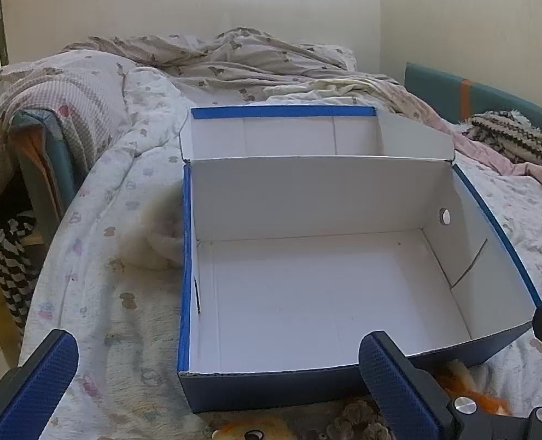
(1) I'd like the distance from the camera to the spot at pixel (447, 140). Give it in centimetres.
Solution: About 40.7 cm
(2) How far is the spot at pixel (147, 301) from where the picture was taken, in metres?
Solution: About 0.378 m
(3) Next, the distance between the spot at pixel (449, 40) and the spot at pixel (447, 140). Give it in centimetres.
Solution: About 130.1 cm
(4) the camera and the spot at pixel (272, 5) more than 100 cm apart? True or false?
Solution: True
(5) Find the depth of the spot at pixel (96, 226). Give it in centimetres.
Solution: About 48.7 cm
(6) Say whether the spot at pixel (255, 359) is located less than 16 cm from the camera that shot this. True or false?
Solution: False
